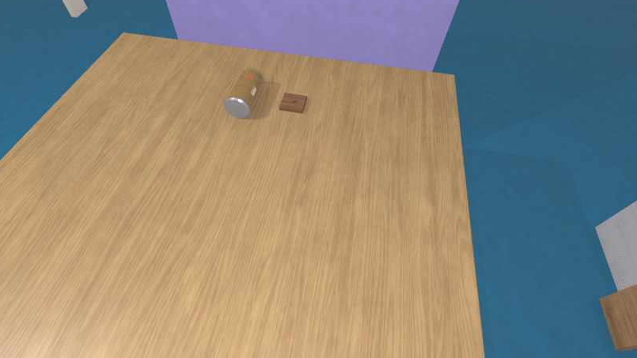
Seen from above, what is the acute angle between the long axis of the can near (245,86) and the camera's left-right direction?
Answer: 78°
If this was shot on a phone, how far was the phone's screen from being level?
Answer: 35°
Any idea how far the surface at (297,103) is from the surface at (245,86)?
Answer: 134 mm
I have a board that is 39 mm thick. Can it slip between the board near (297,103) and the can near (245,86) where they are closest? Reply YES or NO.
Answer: YES
